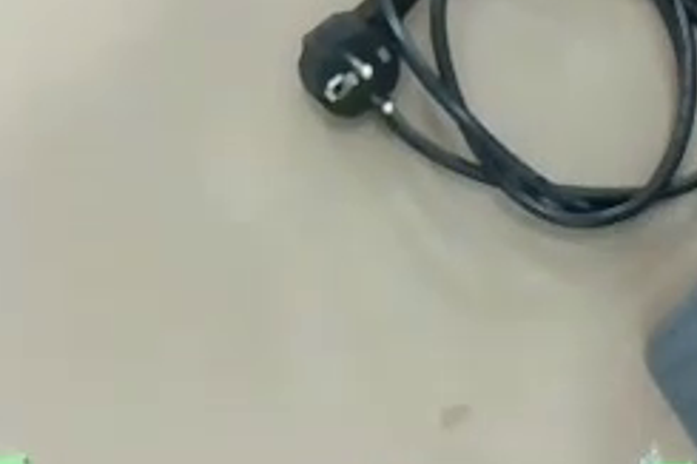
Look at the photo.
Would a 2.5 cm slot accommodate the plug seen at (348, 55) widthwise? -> no
